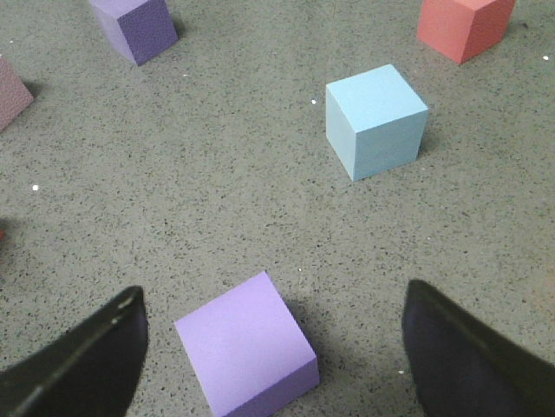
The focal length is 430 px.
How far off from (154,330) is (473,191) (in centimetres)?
26.8

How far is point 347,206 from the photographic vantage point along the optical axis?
0.35 metres

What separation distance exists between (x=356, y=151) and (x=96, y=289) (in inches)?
8.99

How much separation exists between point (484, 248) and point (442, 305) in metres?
0.25

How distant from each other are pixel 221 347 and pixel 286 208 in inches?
5.72

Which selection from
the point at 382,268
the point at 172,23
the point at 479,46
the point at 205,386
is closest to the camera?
the point at 205,386

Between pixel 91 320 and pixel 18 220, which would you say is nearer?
pixel 91 320

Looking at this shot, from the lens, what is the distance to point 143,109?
1.469 ft

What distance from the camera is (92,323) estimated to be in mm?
92

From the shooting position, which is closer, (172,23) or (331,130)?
(331,130)

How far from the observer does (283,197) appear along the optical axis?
1.191ft

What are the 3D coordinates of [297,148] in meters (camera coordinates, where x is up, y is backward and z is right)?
(0.045, -0.393, 0.021)

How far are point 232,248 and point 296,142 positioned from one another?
120 mm

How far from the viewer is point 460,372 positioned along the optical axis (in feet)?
0.28

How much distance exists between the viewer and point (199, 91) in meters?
0.45

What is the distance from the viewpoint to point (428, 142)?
0.38 meters

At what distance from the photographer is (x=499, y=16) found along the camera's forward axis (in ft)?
1.36

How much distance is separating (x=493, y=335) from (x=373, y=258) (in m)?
0.24

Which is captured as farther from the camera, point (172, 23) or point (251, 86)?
point (172, 23)

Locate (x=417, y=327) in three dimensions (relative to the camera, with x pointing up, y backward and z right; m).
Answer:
(-0.032, -0.107, 0.035)

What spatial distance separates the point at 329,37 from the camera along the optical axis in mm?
483

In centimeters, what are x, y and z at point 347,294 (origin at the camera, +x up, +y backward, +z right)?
(-6.9, -30.7, 5.2)

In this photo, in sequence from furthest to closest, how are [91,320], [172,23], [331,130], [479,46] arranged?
[172,23] → [479,46] → [331,130] → [91,320]
